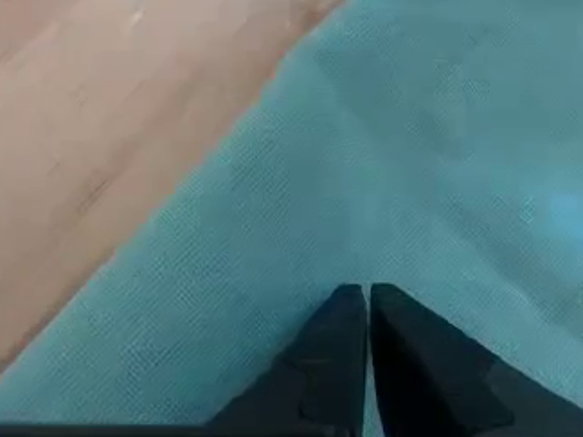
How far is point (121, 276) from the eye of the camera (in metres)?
0.115

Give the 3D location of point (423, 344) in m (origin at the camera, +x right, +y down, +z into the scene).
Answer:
(0.017, 0.016, 0.076)

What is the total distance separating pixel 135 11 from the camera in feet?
0.426

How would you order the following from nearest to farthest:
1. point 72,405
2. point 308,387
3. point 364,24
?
point 308,387, point 72,405, point 364,24

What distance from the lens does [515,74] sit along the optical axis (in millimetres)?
131

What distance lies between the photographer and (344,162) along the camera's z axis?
0.405 ft

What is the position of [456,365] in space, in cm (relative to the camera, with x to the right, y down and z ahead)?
(2.0, 1.8, 7.0)

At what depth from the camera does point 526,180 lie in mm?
124

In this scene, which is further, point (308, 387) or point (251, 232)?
point (251, 232)

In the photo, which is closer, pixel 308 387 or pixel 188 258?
pixel 308 387

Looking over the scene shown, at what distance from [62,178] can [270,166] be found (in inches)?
1.71

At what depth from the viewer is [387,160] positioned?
4.90 inches

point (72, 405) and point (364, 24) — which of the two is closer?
point (72, 405)

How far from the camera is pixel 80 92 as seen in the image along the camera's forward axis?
125 mm

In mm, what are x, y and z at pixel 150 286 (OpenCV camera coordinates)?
(-28, 13, 115)

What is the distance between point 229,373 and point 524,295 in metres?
0.061

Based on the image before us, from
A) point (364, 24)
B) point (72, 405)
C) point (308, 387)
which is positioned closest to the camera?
point (308, 387)

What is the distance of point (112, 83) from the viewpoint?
0.126 metres

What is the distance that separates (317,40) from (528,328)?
0.248ft

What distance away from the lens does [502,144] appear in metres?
0.127

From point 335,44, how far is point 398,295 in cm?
6.2
